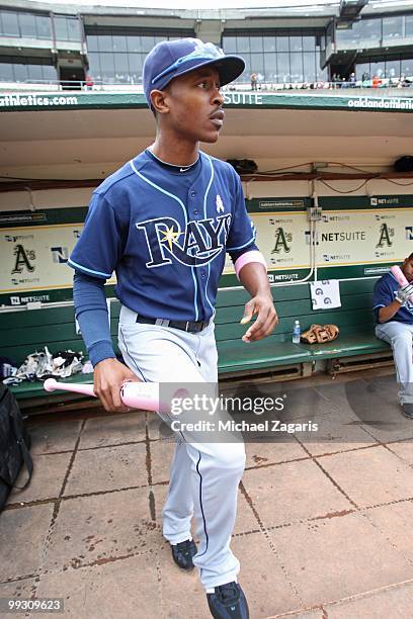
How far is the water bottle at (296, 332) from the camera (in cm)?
417.2
